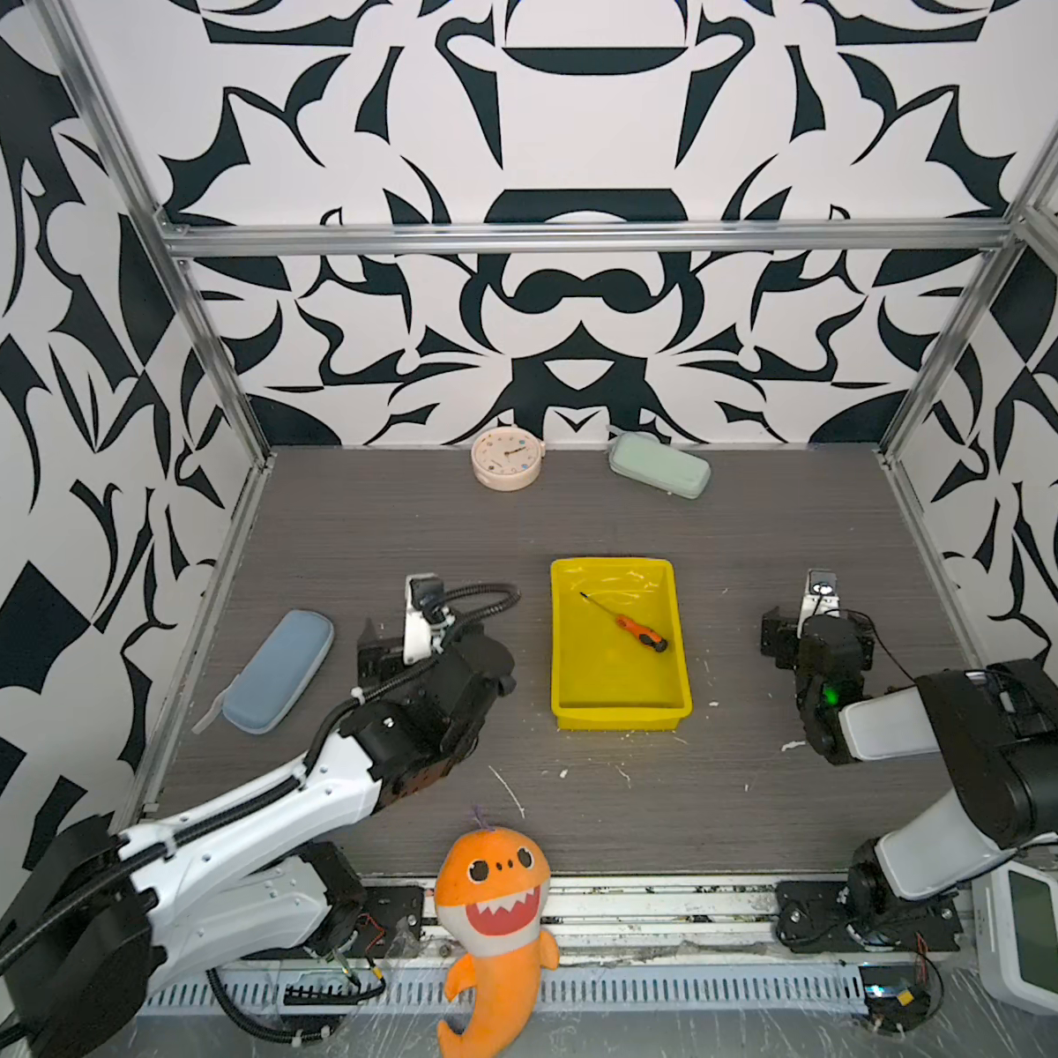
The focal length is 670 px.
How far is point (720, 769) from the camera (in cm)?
86.9
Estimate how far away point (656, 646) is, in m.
0.956
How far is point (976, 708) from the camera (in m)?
0.506
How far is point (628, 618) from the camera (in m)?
0.998
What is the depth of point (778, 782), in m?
0.868
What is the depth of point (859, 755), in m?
0.680
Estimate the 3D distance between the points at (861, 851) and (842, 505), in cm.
62.0
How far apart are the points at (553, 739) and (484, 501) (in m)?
0.441
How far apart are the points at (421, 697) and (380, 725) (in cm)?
4.6
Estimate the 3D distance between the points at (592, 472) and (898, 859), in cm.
73.9
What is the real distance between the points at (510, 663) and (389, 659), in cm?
14.6
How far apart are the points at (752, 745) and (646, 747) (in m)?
0.141
